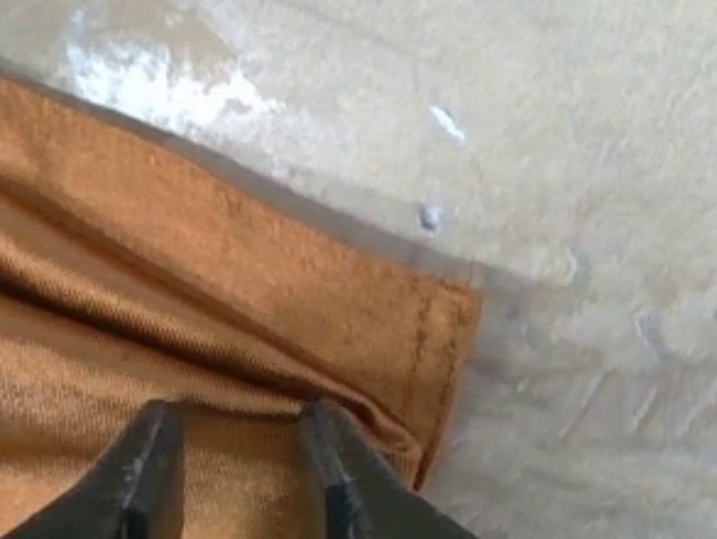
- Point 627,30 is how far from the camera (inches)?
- The depth is 5.5in.
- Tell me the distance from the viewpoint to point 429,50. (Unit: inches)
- Roughly 5.8in.
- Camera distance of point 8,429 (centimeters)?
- It's roughly 16.0cm from the lens.
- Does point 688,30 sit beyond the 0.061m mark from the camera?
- yes
